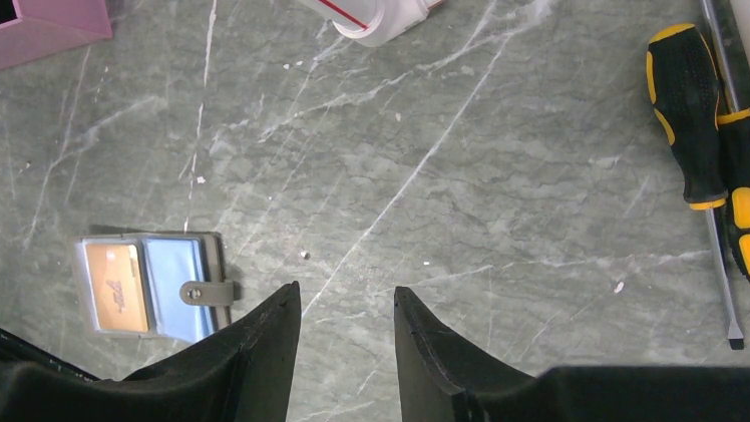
longest extent of the orange credit card at (113, 258) ... 3.3 inches.
